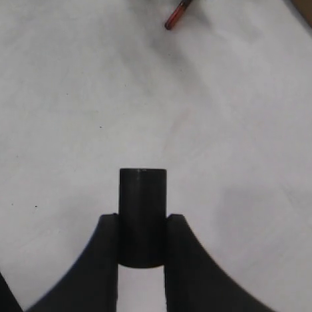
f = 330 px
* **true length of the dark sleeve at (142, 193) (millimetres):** 32
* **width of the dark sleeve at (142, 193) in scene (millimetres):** 16
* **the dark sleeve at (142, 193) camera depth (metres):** 0.11
